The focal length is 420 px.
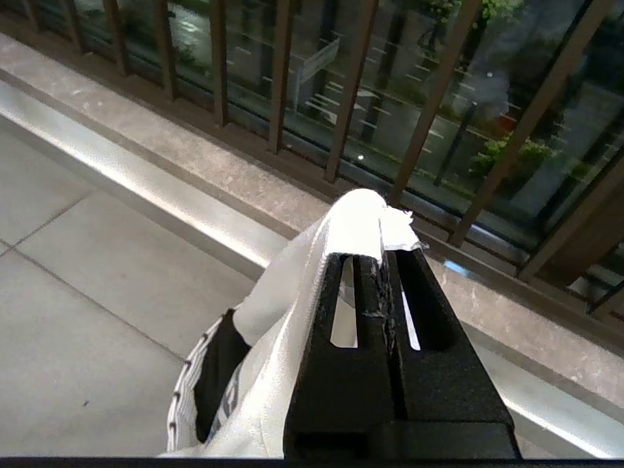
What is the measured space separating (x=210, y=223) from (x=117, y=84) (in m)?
0.357

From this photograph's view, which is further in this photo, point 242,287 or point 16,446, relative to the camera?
point 242,287

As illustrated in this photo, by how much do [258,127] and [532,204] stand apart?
521 mm

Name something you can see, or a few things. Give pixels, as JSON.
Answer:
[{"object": "white T-shirt garment", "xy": [283, 312]}, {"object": "laundry basket", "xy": [181, 397]}]

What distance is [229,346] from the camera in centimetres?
57.1

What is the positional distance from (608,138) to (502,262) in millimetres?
264

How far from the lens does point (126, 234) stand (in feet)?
3.503

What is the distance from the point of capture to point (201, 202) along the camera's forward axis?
0.955 m

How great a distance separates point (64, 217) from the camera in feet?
3.562

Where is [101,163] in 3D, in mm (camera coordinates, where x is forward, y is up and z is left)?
(1098, 178, 526)

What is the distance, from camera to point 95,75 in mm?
968

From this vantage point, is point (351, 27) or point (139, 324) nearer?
point (351, 27)

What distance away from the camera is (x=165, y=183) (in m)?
0.991

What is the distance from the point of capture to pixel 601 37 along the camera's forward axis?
1.481 ft

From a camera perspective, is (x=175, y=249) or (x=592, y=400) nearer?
(x=592, y=400)

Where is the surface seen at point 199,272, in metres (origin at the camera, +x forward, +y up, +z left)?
(1.021, -0.089, 0.262)

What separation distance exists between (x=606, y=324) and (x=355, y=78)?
21.96 inches

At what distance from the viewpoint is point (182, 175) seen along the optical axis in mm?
869
